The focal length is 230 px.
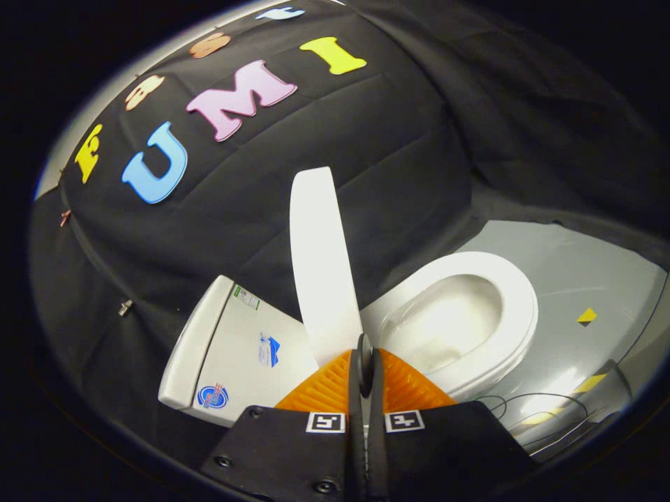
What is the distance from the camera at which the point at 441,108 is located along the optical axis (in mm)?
713

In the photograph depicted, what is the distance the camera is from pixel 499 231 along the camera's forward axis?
792 millimetres

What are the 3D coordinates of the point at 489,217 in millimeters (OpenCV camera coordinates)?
(769, -204, 952)

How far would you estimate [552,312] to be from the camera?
1.254 feet

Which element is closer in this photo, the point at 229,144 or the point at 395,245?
the point at 229,144

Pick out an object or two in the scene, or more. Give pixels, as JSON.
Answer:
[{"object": "tank", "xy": [229, 352]}, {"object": "white toilet lid", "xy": [322, 258]}, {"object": "bowl", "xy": [449, 324]}, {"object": "grey floor", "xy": [581, 272]}, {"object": "seat", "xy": [511, 293]}, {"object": "small yellow marker", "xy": [586, 316]}]

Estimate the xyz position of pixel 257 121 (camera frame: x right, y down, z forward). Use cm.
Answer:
(-29.2, -52.2, 65.1)

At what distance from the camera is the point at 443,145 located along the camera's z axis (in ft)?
2.599

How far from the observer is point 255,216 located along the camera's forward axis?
0.793m

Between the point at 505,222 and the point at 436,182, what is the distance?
375 millimetres

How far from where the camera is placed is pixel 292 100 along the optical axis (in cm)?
63.5

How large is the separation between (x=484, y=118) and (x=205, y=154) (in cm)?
108.6

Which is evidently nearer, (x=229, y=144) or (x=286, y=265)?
(x=229, y=144)

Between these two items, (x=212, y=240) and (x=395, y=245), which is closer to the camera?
(x=212, y=240)

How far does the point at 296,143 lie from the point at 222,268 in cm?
61.4

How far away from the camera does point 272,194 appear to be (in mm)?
771

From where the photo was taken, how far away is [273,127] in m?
0.670

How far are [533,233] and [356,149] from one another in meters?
0.782
